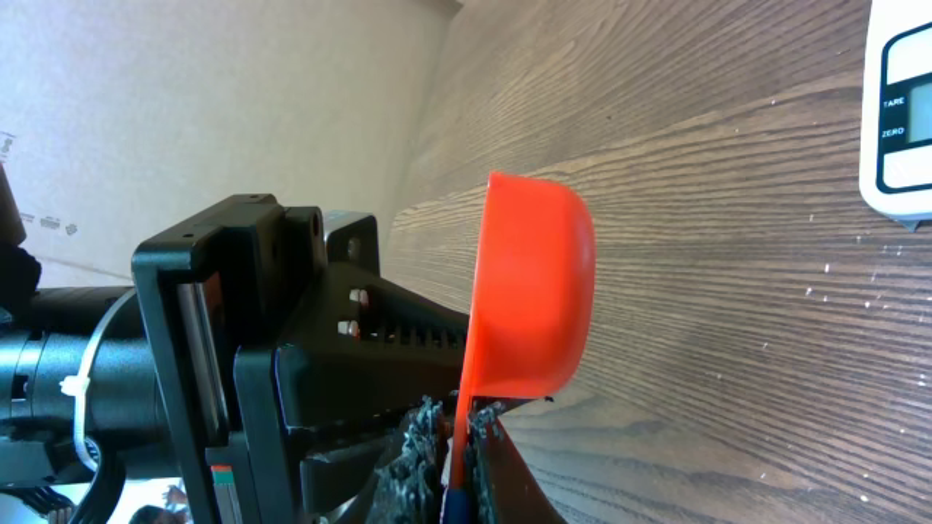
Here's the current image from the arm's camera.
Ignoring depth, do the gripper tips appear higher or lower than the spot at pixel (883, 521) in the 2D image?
higher
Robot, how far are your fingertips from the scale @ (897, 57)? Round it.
19 centimetres
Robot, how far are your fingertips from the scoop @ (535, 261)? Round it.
4 centimetres
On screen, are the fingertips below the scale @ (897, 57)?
yes
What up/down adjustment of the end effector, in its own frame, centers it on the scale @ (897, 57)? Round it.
7 centimetres up
